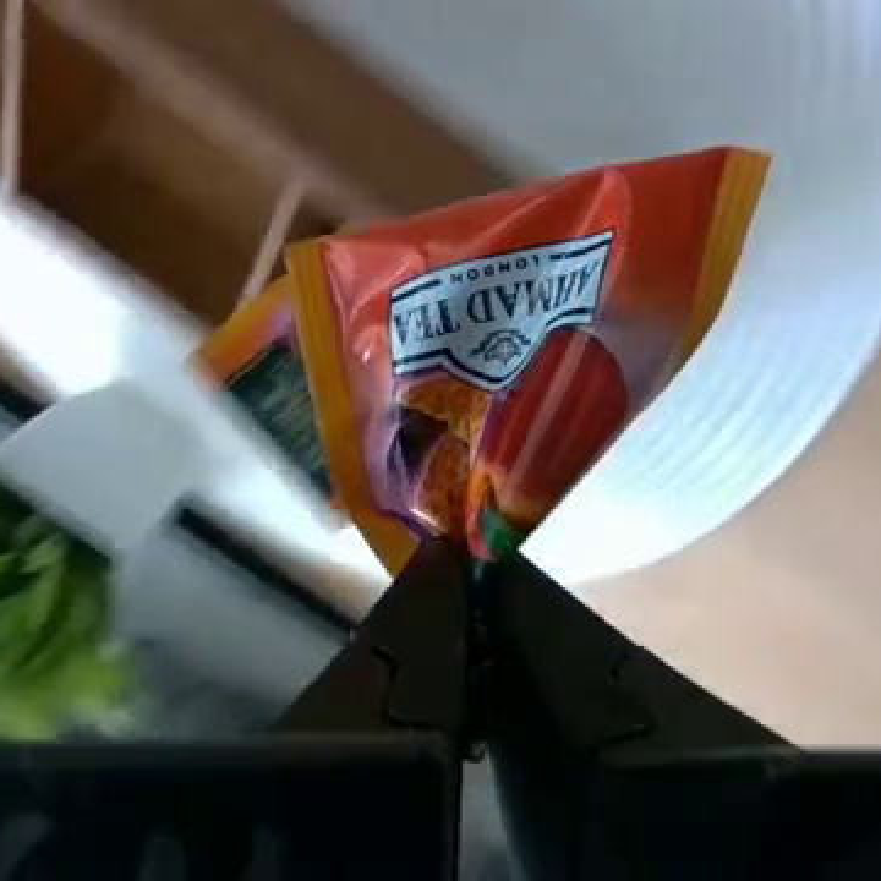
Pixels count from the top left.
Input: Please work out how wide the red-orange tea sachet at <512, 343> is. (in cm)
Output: 3.4 cm
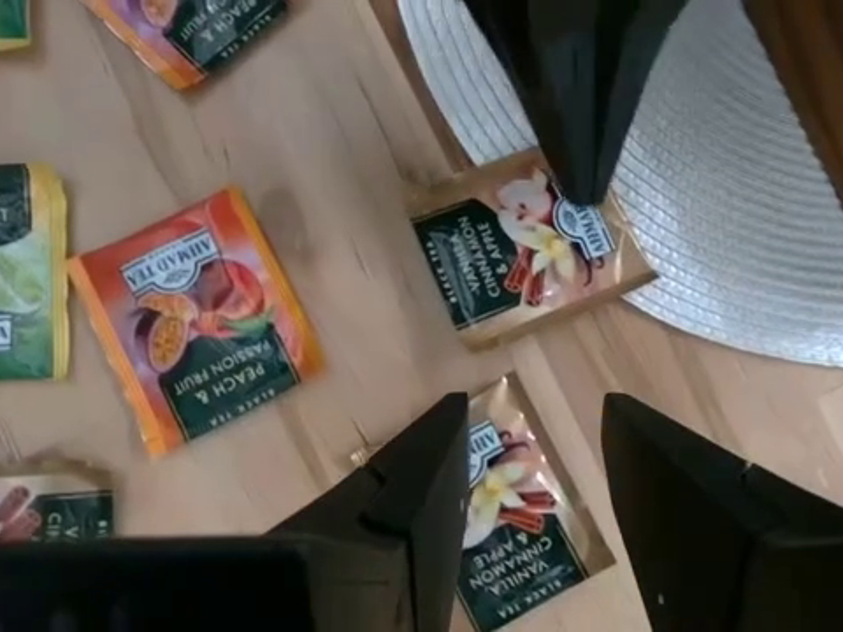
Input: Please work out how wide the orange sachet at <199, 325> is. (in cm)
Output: 6.6 cm
